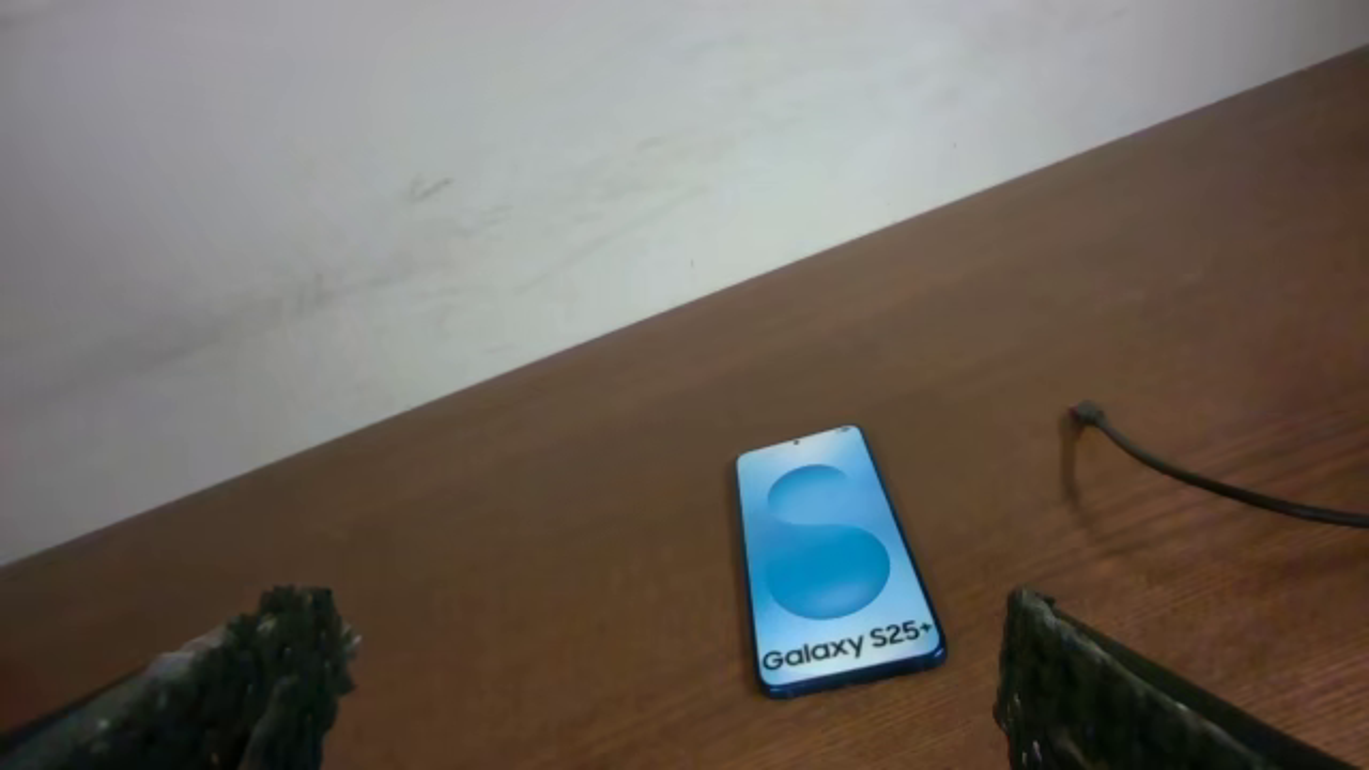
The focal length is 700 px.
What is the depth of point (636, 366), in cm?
56.8
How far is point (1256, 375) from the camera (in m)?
0.348
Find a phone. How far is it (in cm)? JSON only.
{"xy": [843, 617], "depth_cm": 29.1}
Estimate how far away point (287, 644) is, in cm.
8.1
